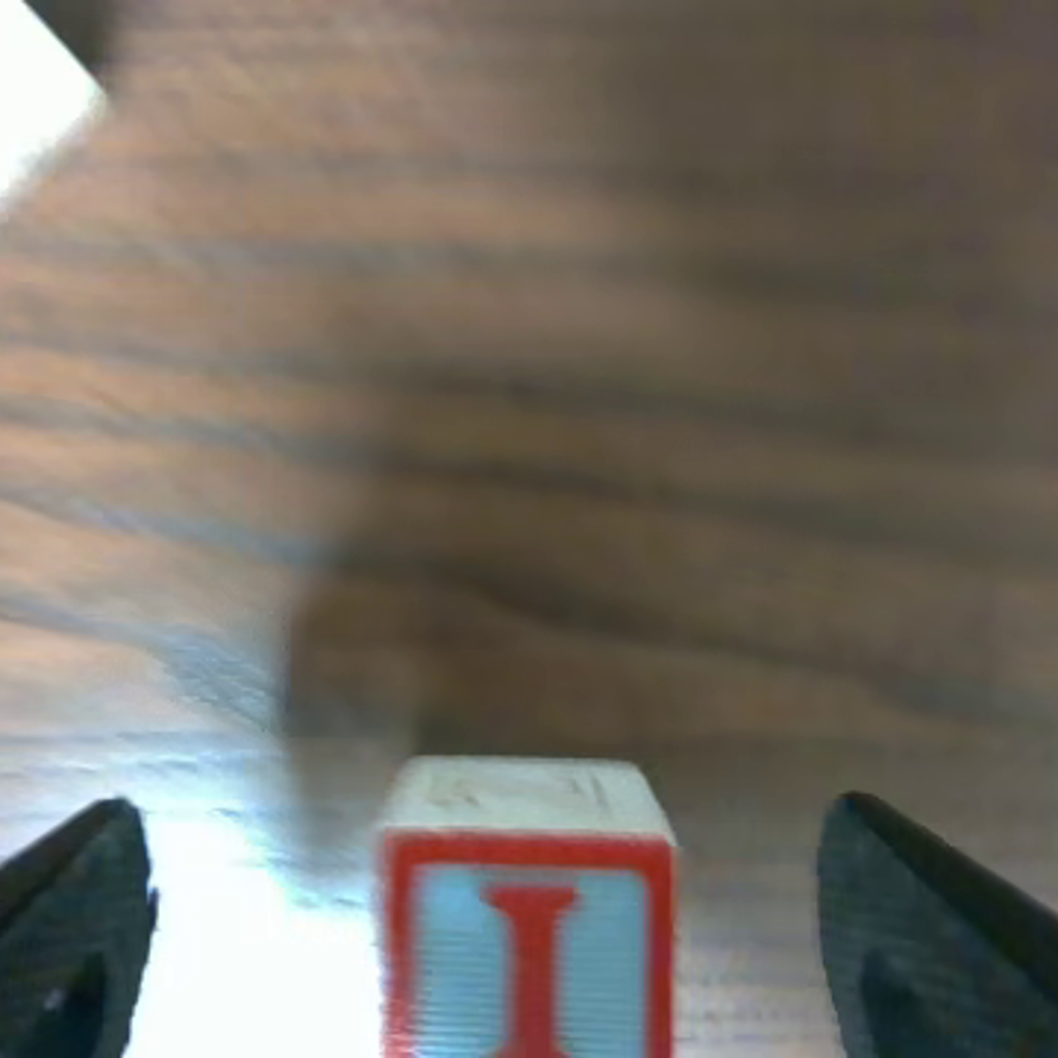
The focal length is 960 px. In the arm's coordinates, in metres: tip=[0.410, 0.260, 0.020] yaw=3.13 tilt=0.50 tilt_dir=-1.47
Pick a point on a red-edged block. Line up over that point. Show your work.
Red-edged block: at (527, 841)
Going straight down, the gripper lands at: (468, 874)
Error right in the image ≈ 0.006 m
Error up in the image ≈ 0.004 m
Image right, in the arm's axes = (cos(yaw), sin(yaw)) = (cos(3.13), sin(3.13)) = (-1.000, 0.012)
Image up, in the arm's axes = (-sin(yaw), cos(yaw)) = (-0.012, -1.000)
Move = error right * image right + error up * image up = 0.006 * (-1.000, 0.012) + 0.004 * (-0.012, -1.000) = (-0.006, -0.004) m
New position = tip + move = (0.410, 0.260) + (-0.006, -0.004) = (0.404, 0.256) m
Distance to move = sqrt((-0.006)^2 + (-0.004)^2) = 0.007 m
Lined up to begin with (within 0.02 m)? 0.007 < 0.02, so yes
